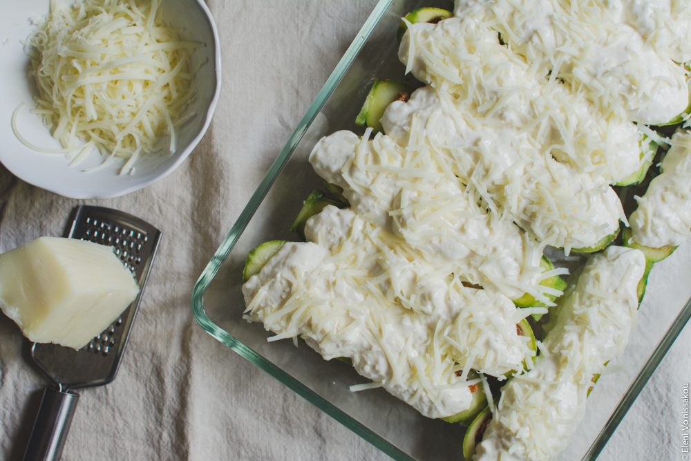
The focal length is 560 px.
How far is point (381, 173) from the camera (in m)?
0.269
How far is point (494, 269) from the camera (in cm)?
27.1
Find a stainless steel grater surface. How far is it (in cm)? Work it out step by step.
Position in the image: (117, 334)
Edge pixels: (75, 388), (126, 213)
Size in the image = sqrt((126 - 75)^2 + (388 - 213)^2) = 182 px
True size ≈ 10.8 cm
Depth = focal length * true size / size in the image = 560 * 10.8 / 182 = 33.2 cm
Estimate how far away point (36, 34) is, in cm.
30.2
